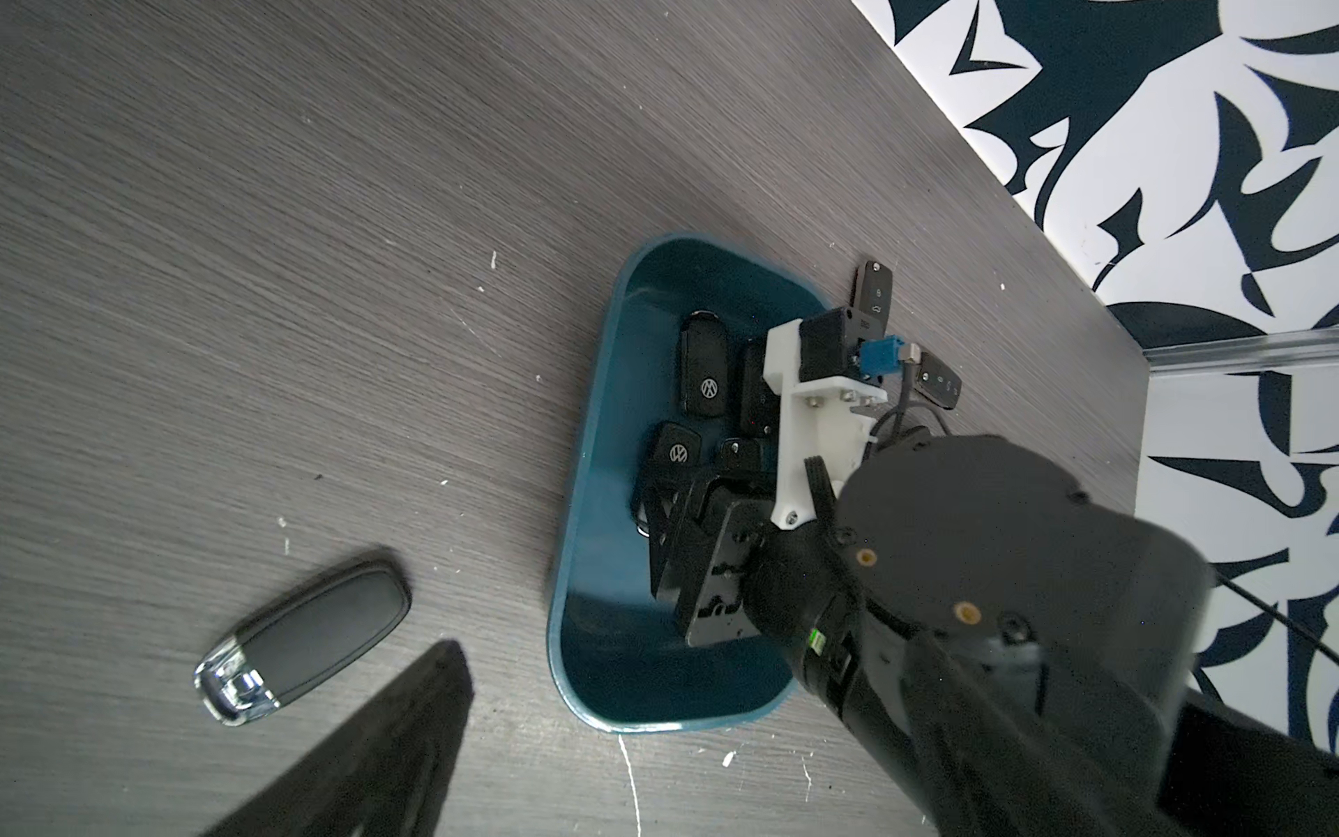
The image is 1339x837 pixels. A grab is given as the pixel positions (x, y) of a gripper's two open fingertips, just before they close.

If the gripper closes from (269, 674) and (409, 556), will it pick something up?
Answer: No

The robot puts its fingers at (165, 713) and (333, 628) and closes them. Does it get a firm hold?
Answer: No

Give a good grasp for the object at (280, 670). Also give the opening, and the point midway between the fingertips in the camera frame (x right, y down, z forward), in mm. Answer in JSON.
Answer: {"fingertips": [[275, 575], [350, 685]], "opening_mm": 61, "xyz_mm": [-172, 100, 220]}

